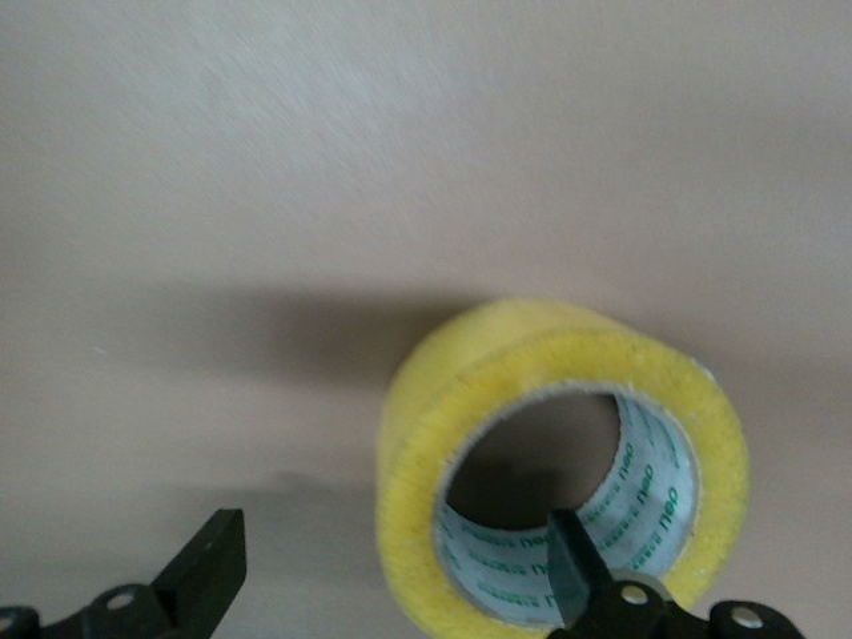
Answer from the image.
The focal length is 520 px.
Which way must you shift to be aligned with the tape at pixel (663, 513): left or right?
Right

